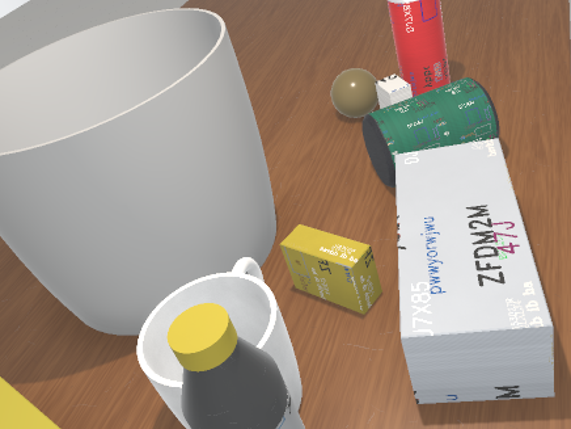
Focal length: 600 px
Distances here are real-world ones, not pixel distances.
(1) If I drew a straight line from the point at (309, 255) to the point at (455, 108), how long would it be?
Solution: 20 cm
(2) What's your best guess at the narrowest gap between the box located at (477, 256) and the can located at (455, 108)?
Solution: 2 cm
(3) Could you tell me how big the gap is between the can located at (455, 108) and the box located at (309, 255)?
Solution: 10 cm
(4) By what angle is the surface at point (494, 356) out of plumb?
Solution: 0°
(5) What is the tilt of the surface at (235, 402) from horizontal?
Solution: 67°
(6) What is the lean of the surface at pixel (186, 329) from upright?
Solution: 90°
